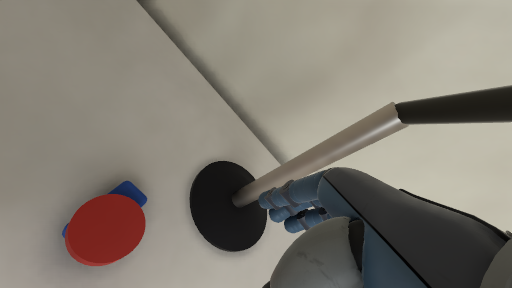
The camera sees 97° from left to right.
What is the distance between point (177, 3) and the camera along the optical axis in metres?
0.615

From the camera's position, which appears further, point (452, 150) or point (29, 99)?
point (452, 150)

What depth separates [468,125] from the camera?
48.6 cm

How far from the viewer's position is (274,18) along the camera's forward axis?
0.536 meters

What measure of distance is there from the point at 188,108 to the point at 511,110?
532mm

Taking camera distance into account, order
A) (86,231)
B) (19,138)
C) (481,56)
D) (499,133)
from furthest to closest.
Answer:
1. (499,133)
2. (481,56)
3. (19,138)
4. (86,231)

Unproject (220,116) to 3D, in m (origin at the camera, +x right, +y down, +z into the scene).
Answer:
(-0.097, -0.075, 0.621)

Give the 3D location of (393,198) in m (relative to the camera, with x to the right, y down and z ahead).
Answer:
(0.044, 0.018, 0.073)

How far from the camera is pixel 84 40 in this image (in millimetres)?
460

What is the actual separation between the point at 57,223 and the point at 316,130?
1.854ft

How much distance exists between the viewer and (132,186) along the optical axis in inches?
13.80

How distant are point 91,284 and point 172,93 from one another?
39.5 cm

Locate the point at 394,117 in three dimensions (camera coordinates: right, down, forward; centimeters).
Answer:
(16.6, -3.2, 27.1)

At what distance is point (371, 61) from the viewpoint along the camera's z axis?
500 mm

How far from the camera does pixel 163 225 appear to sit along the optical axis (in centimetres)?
39.1

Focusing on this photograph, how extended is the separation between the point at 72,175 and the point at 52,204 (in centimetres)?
4.7

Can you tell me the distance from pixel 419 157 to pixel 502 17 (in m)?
0.303

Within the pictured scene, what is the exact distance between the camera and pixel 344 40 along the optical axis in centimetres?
50.1

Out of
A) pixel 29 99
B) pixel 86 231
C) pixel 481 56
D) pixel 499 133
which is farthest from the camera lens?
pixel 499 133

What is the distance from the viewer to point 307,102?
1.982 feet

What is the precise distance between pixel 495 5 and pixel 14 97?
0.792 m

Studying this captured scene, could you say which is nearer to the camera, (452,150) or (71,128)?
(71,128)

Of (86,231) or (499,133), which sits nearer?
(86,231)
